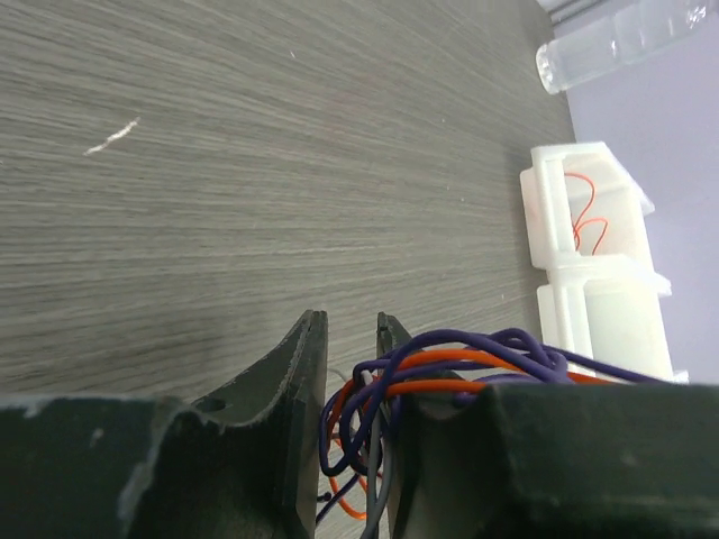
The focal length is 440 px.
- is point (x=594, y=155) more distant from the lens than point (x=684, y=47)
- no
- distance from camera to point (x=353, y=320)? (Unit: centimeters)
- 22.8 cm
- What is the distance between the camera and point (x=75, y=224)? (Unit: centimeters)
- 13.9 cm
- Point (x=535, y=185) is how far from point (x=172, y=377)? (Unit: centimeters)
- 37.7 cm
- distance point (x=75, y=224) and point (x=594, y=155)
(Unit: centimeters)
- 43.3 cm
